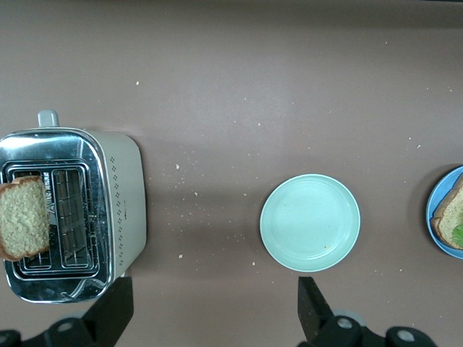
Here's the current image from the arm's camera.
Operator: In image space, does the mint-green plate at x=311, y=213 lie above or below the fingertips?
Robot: Above
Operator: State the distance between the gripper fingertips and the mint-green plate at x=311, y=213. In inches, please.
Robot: 17.1 in
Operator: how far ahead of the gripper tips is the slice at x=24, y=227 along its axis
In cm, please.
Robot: 20.1 cm
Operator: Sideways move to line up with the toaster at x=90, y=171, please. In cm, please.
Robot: Left: 18.2 cm
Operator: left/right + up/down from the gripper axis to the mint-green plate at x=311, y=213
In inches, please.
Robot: Right: 6.5 in and down: 1.9 in
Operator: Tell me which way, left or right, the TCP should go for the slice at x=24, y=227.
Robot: Left
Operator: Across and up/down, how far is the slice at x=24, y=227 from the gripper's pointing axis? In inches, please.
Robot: Left: 10.5 in and down: 0.9 in
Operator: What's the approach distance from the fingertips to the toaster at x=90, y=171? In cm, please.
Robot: 21.5 cm
